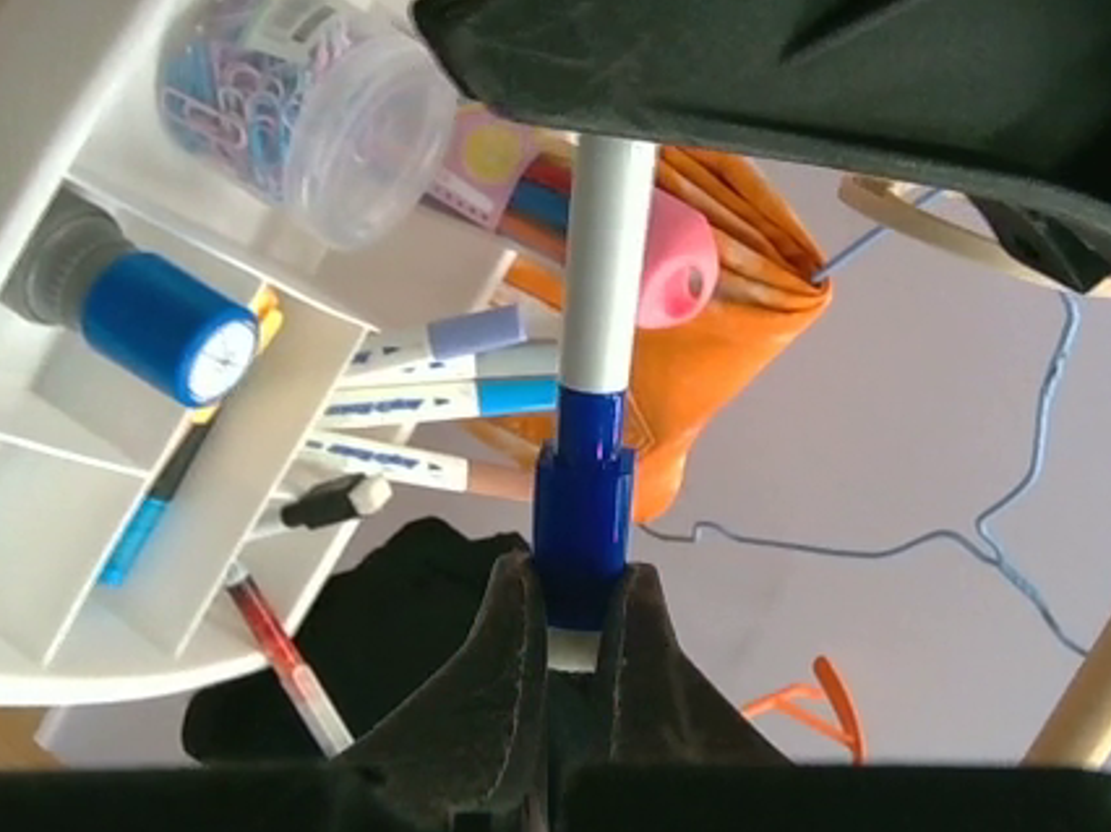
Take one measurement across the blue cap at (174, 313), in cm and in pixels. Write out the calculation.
Actual size ≈ 2.5 cm
Endpoints: (137, 373), (195, 280)
Apparent size = √((195 - 137)² + (373 - 280)²) = 110 px
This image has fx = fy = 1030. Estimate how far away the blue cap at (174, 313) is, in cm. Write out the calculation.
Distance = focal length × actual size / apparent size = 1030 × 2.5 / 110 = 23.4 cm
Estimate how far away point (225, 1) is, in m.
0.26
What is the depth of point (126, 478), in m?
0.28
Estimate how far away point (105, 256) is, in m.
0.24
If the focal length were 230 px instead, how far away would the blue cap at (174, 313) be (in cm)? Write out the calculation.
Distance = focal length × actual size / apparent size = 230 × 2.5 / 110 = 5.2 cm
